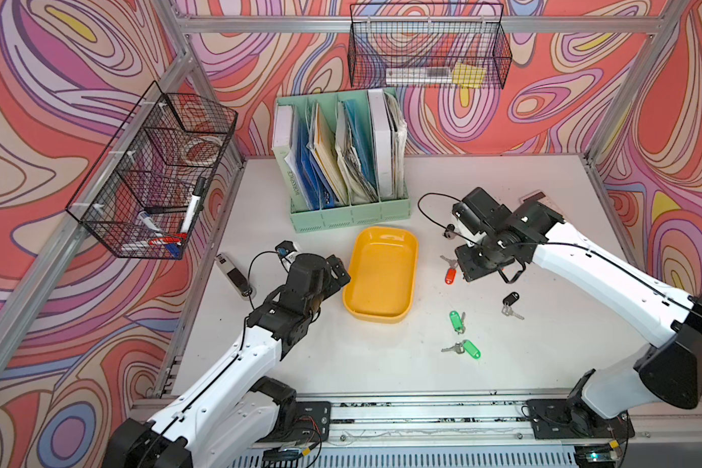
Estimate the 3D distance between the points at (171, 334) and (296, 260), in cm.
51.5
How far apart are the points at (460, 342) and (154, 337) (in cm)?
69.9
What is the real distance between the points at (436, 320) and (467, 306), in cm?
8.7
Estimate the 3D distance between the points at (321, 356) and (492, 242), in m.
0.516
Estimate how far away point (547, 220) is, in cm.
54.0
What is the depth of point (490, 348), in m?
0.839
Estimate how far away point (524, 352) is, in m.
0.845
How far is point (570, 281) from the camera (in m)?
0.513
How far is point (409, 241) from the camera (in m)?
0.950
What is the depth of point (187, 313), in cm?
95.2
